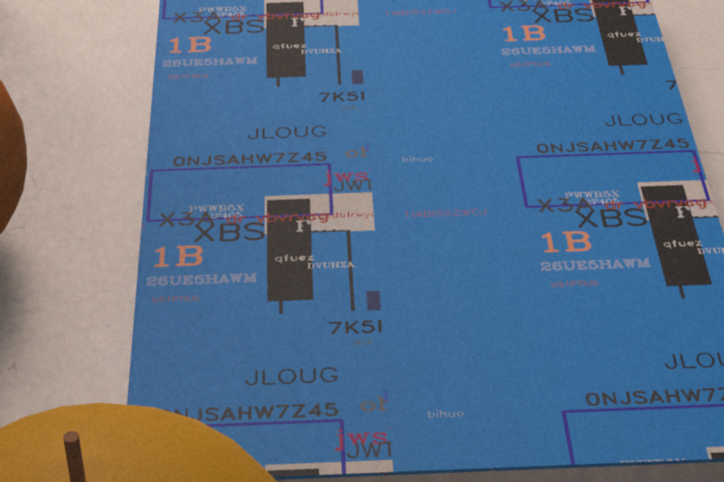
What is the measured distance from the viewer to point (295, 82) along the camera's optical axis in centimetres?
49.6

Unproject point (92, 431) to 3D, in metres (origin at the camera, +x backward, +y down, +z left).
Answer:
(-0.314, 0.032, 0.045)

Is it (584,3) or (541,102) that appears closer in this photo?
(541,102)

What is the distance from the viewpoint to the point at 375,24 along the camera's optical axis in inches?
20.41

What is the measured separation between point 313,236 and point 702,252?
9.2 centimetres

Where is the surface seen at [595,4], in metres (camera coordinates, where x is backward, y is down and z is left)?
(-0.525, -0.066, -0.066)

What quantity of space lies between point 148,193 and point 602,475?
0.138 metres

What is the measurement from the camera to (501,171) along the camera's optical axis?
46.4cm

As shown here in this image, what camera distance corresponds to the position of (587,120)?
481mm

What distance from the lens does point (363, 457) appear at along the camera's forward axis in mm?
388

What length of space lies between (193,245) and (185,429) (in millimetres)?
127

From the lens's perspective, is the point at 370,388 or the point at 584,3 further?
the point at 584,3

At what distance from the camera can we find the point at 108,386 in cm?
42.7

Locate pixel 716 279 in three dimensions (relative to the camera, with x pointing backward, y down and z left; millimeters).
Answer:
(-431, 9, -82)

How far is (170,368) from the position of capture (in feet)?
1.344

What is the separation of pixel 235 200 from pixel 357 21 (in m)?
0.087

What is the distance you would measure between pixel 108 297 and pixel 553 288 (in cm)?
10.8

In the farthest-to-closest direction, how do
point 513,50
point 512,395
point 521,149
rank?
1. point 513,50
2. point 521,149
3. point 512,395

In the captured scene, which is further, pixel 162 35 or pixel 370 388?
pixel 162 35

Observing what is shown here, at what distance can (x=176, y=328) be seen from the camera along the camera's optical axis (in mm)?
420

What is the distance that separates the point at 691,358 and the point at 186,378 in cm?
11.1

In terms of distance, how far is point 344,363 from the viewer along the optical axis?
410mm

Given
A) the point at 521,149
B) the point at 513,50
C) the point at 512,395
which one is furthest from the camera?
the point at 513,50
